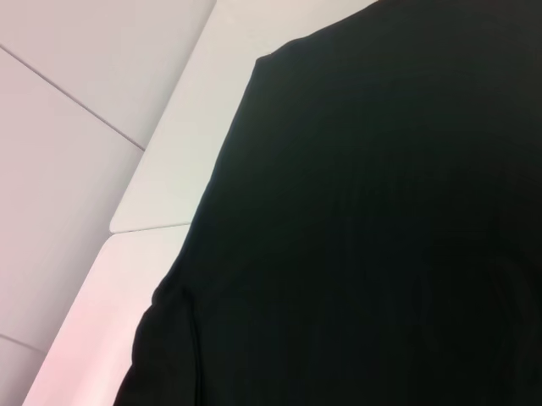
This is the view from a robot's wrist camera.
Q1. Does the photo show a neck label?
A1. No.

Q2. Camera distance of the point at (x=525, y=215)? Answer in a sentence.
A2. The camera is 37.9 cm from the point at (x=525, y=215).

